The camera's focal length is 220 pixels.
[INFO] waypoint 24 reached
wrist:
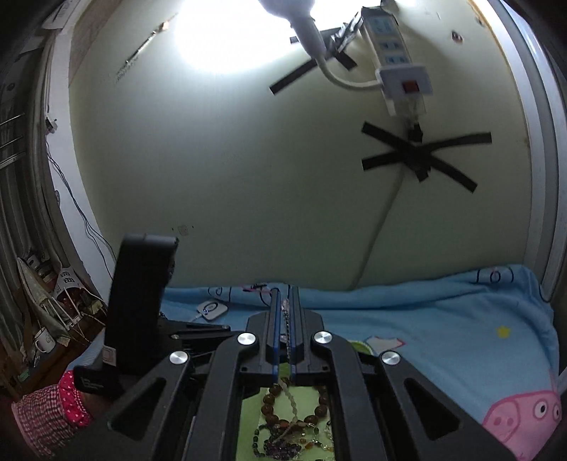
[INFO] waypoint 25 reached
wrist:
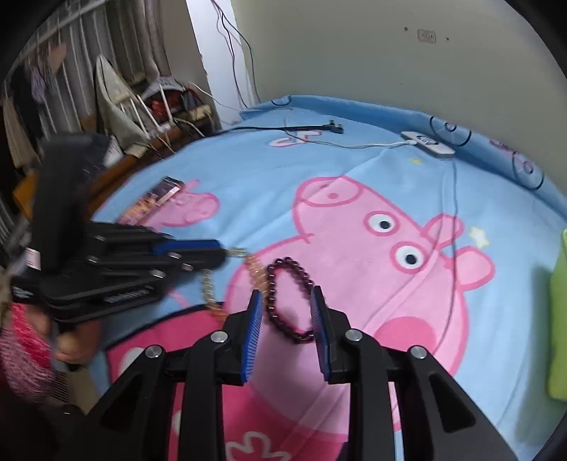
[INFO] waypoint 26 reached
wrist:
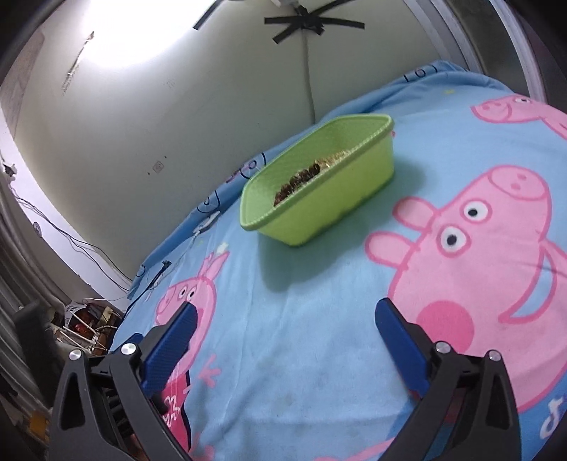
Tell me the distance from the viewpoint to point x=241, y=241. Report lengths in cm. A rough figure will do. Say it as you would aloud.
thirty-one centimetres

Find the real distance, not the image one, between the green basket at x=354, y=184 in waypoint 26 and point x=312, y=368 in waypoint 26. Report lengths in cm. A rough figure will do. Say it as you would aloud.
fourteen centimetres

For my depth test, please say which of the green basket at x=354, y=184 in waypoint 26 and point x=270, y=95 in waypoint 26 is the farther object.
point x=270, y=95 in waypoint 26

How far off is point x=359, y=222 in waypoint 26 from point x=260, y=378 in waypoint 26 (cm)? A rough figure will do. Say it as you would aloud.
fifteen centimetres

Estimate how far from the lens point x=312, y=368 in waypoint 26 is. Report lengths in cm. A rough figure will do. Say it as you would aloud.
twelve centimetres

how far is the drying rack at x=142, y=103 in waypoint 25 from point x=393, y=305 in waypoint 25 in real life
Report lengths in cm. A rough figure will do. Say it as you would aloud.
seventy-seven centimetres

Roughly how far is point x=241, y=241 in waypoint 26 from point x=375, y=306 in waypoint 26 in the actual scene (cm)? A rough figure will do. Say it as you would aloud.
twenty-three centimetres

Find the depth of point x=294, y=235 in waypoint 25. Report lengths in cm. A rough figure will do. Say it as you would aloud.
nineteen centimetres

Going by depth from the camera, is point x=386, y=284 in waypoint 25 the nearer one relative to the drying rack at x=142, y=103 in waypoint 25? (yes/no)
yes

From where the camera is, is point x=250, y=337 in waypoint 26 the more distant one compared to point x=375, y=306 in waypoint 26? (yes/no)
yes

